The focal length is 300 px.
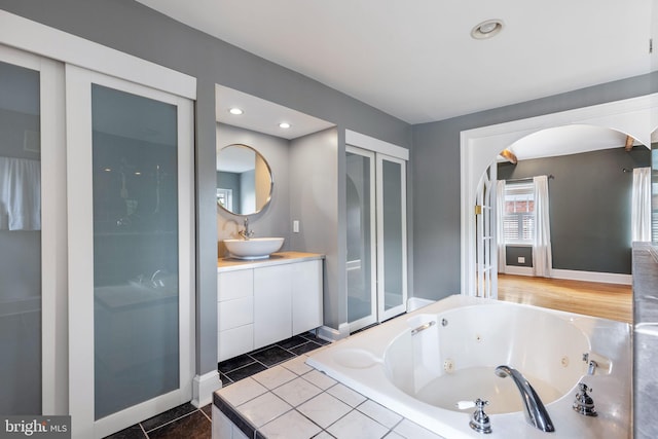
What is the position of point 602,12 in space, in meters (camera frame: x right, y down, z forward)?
(1.65, -1.25, 1.82)

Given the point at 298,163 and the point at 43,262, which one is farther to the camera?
the point at 298,163

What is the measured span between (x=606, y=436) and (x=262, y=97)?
252 cm

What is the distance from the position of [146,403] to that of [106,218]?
112 centimetres

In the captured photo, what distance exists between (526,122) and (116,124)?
359 cm

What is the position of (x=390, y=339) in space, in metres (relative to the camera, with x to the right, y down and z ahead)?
(0.34, 0.67, 1.68)

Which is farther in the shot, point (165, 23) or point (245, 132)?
point (245, 132)

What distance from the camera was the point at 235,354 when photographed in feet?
7.93

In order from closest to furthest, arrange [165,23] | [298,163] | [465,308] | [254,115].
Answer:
[165,23] → [465,308] → [254,115] → [298,163]

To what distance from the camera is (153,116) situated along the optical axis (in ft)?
6.00

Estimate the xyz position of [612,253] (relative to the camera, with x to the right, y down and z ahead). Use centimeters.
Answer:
(505, 61, 538)

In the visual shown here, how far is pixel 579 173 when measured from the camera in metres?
5.73

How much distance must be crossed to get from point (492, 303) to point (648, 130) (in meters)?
2.10

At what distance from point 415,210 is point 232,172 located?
7.61 ft

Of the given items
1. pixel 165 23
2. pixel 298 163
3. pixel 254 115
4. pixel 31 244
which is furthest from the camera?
pixel 298 163

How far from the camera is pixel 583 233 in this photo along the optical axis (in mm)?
5695

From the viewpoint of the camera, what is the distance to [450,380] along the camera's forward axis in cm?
205

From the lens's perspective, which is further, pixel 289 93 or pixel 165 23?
pixel 289 93

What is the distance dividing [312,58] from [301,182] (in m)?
1.31

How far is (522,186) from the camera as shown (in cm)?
643

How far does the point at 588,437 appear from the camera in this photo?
92 cm

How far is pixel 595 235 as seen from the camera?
5.55m

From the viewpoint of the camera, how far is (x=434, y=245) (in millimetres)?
3789
